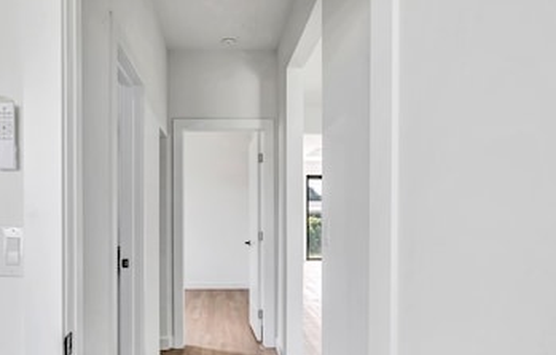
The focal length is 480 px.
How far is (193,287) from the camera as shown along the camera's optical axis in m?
7.48

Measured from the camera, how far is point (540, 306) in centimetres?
67

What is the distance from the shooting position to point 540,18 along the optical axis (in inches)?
27.3

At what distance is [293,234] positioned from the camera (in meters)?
3.67

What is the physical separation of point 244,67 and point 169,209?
1.39m

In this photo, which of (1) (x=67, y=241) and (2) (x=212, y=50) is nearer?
(1) (x=67, y=241)

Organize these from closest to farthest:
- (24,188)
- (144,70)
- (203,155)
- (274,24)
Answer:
(24,188)
(144,70)
(274,24)
(203,155)

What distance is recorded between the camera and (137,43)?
280 cm

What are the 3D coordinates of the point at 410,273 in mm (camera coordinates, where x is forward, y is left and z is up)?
(1019, -270, -201)

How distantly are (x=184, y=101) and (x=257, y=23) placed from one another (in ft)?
3.15

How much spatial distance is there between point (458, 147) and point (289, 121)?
2943mm

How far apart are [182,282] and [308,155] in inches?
222

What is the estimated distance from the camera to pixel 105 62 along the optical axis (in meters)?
2.03

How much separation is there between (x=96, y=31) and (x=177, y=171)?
7.45ft

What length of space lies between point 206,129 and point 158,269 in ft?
4.36

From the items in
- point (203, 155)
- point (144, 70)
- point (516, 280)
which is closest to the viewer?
point (516, 280)

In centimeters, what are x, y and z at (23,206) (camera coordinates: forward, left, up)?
(114, 63, -7)

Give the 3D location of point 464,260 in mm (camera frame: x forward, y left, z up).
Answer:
(836, -308, -142)

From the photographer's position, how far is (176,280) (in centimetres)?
411

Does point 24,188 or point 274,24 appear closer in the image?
point 24,188

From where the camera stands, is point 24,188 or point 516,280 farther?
point 24,188

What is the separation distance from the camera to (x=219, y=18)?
364cm

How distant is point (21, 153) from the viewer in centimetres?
115
